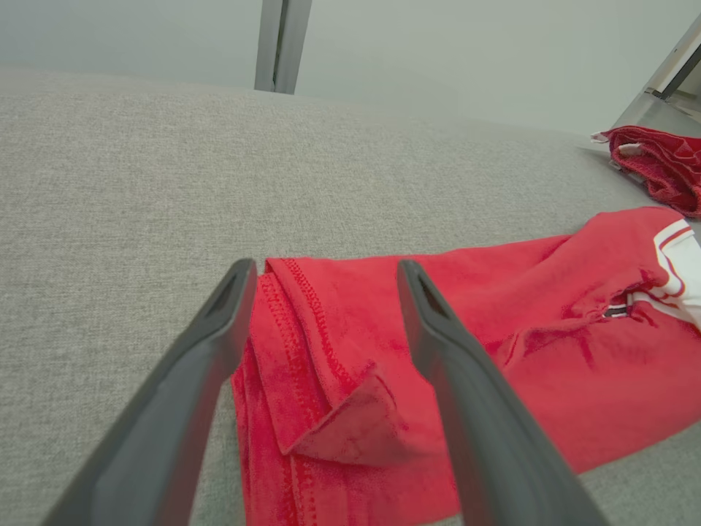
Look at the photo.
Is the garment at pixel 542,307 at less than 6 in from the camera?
No
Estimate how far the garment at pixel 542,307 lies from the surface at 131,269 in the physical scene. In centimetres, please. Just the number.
23.1
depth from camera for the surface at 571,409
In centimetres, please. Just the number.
18.9
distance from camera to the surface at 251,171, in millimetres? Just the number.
239
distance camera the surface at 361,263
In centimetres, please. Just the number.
19.7
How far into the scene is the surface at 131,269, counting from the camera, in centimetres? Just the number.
16.4
